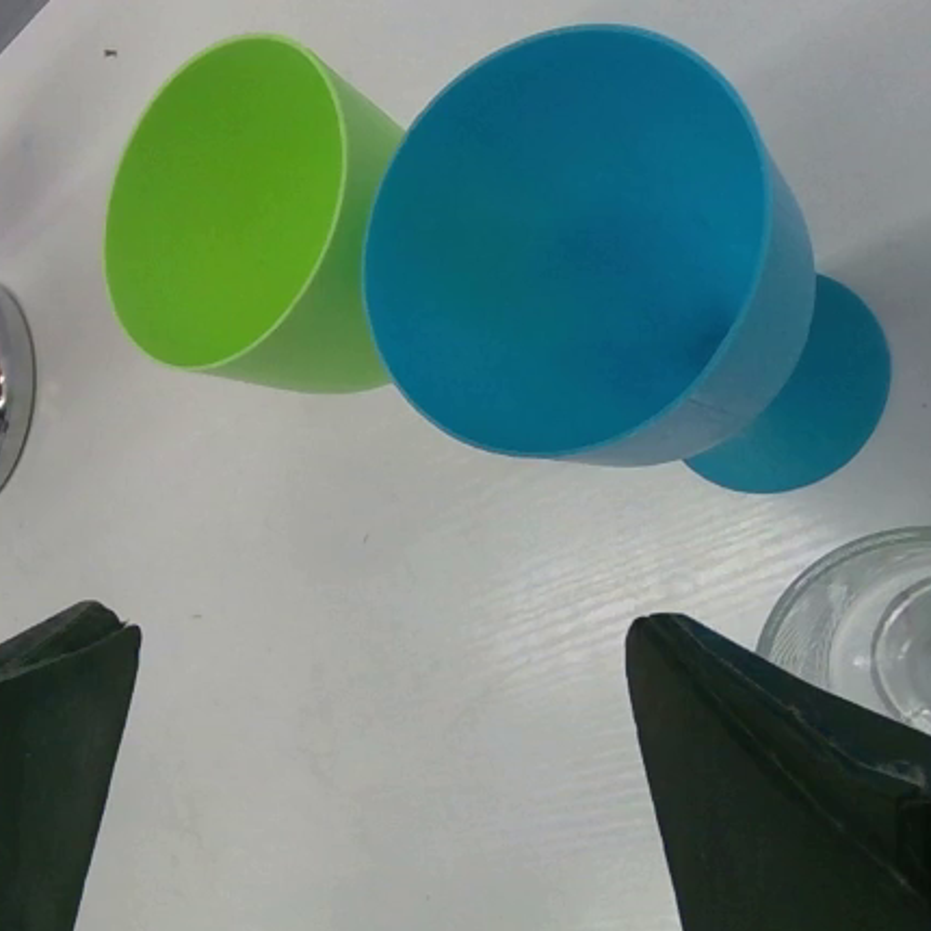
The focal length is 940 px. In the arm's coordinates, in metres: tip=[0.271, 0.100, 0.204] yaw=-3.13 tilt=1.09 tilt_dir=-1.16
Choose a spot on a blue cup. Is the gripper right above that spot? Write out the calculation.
Blue cup: at (613, 325)
Going straight down, the gripper lands at: (735, 615)
Offset right in the picture ≈ -0.007 m
Offset up in the picture ≈ 0.079 m
Picture right, in the arm's axes = (cos(yaw), sin(yaw)) = (cos(-3.13), sin(-3.13)) = (-1.000, -0.012)
Picture up, in the arm's axes = (-sin(yaw), cos(yaw)) = (0.012, -1.000)
Move = offset right × picture right + offset up × picture up = -0.007 × (-1.000, -0.012) + 0.079 × (0.012, -1.000) = (0.008, -0.079) m
Goal = tip + move = (0.271, 0.100) + (0.008, -0.079) = (0.279, 0.021) m
Length of the move = √(0.008² + (-0.079)²) = 0.079 m
Lined up (within 0.02 m)? 0.079 ≥ 0.02, so no
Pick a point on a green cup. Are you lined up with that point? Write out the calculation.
Green cup: at (263, 141)
Going straight down, the gripper lands at: (735, 615)
Offset right in the picture ≈ -0.083 m
Offset up in the picture ≈ 0.128 m
Picture right, in the arm's axes = (cos(yaw), sin(yaw)) = (cos(-3.13), sin(-3.13)) = (-1.000, -0.012)
Picture up, in the arm's axes = (-sin(yaw), cos(yaw)) = (0.012, -1.000)
Move = offset right × picture right + offset up × picture up = -0.083 × (-1.000, -0.012) + 0.128 × (0.012, -1.000) = (0.085, -0.127) m
Goal = tip + move = (0.271, 0.100) + (0.085, -0.127) = (0.356, -0.027) m
Length of the move = √(0.085² + (-0.127)²) = 0.153 m
Lined up (within 0.02 m)? 0.153 ≥ 0.02, so no
